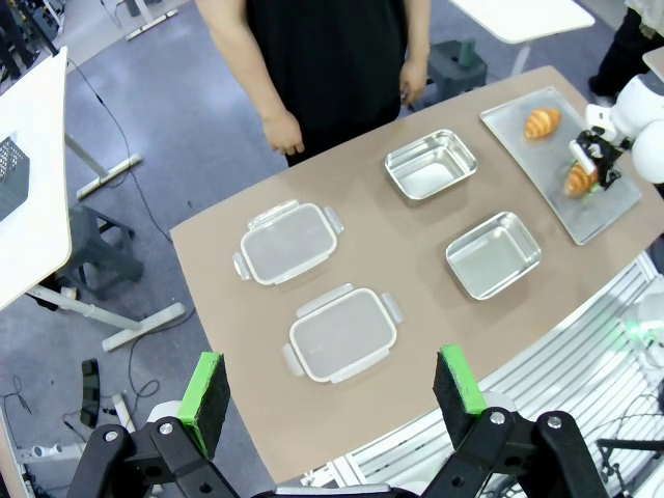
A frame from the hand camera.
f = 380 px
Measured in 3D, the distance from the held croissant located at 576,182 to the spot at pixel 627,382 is 546 mm.
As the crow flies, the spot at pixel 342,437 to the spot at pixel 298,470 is 108 mm.
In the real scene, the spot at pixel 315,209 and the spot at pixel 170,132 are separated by 1731 mm, point to point.
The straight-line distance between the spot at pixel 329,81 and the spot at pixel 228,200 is 355 mm.
